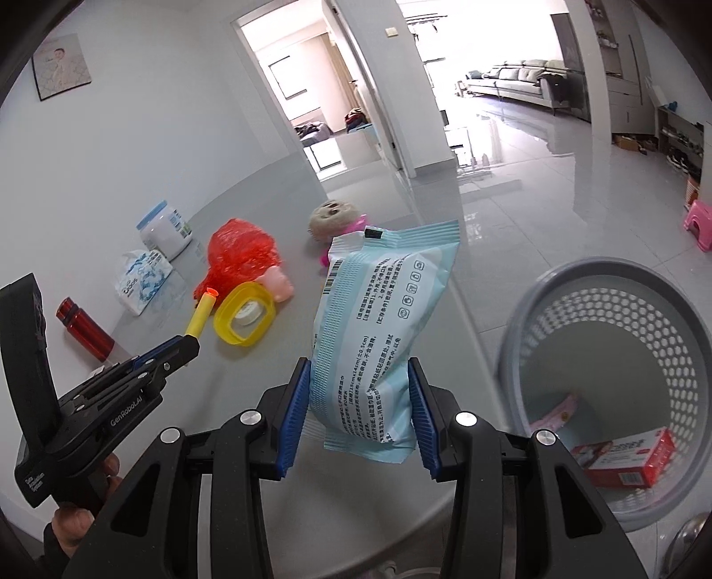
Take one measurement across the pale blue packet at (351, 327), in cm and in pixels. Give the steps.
True size ≈ 4.3 cm
Opposite edges: (314, 320), (415, 341)
Apparent size = √((415 - 314)² + (341 - 320)²) = 103 px
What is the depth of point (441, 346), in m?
0.200
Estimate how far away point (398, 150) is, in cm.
215.6
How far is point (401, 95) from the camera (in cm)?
167.6
